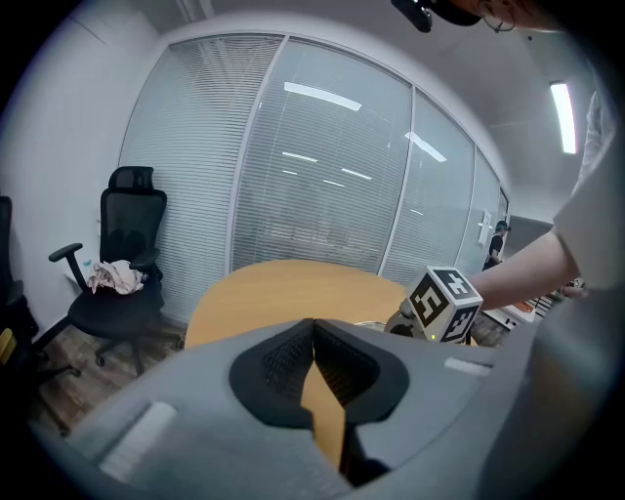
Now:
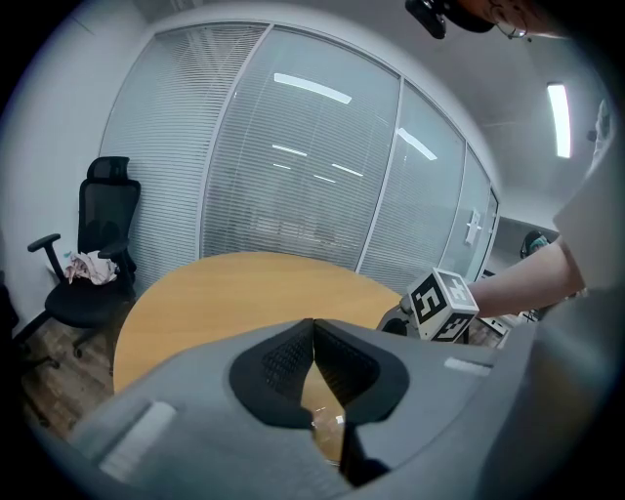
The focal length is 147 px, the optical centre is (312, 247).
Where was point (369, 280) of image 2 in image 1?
[391, 283]
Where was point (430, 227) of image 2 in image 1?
[444, 227]
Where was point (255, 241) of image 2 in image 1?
[283, 248]
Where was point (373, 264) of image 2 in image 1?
[394, 267]
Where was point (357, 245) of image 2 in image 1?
[379, 250]
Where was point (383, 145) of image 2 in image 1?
[399, 152]
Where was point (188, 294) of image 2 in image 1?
[242, 304]
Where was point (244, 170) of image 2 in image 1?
[271, 180]
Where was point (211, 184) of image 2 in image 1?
[239, 194]
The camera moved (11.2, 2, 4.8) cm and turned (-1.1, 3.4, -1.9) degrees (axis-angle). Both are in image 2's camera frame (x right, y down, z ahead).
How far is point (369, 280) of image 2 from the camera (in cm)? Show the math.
Match in image 1: (391, 283)
Lens distortion: too large to triangulate
Depth by eye ≈ 78.5 cm
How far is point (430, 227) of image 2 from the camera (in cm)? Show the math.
Match in image 1: (444, 227)
Lens distortion: too large to triangulate
Depth by eye ≈ 114.6 cm
